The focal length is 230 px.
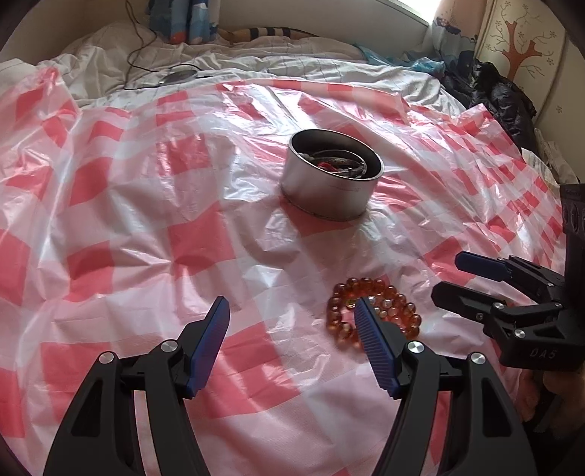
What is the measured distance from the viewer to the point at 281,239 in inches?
7.39

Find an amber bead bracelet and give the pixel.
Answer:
(399, 309)

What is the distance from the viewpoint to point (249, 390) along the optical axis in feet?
0.358

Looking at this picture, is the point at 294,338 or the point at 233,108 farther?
the point at 233,108

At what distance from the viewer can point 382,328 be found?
0.087 metres

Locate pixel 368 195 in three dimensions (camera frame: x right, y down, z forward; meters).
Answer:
(0.071, -0.040, 0.207)

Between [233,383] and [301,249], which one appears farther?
[301,249]

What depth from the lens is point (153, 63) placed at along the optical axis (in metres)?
0.448

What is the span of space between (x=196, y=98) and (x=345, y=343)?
411 millimetres

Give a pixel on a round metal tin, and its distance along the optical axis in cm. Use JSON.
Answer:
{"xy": [322, 192], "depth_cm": 19.7}

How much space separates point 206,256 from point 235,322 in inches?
2.28

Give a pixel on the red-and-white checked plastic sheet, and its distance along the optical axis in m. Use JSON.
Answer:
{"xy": [141, 222], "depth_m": 0.173}

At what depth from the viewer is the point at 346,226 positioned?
211 millimetres

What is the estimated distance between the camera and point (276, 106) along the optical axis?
0.344 metres

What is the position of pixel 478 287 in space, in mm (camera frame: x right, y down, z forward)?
(189, 49, 176)

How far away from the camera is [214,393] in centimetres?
10.1

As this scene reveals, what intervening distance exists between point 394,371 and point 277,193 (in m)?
0.184

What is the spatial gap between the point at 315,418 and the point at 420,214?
230mm

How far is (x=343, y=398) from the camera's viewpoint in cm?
11.2

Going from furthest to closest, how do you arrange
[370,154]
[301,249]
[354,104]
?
[354,104], [370,154], [301,249]
